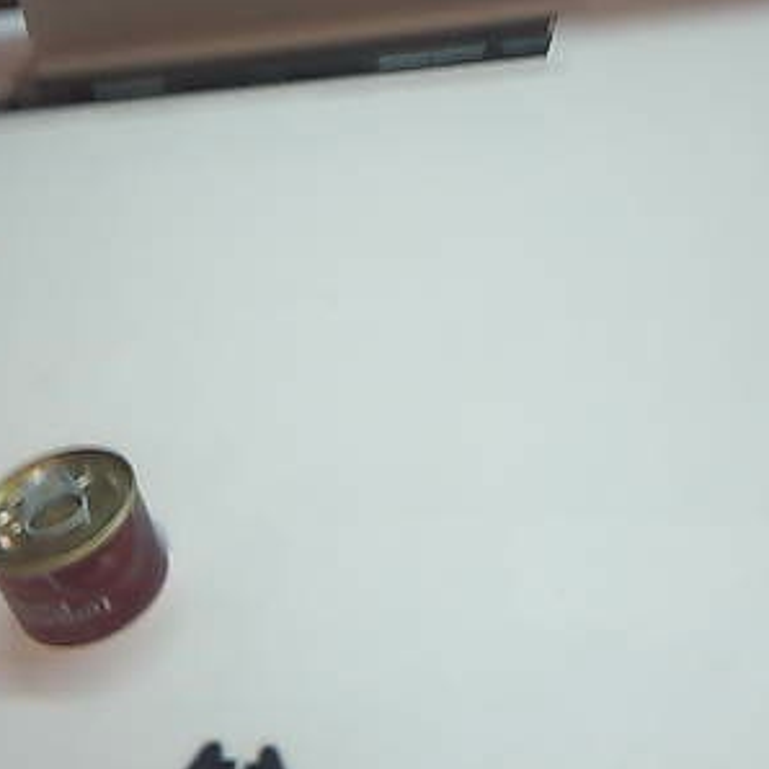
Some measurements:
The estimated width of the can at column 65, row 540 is 4.9 cm.
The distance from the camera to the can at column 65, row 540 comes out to 35.8 cm.
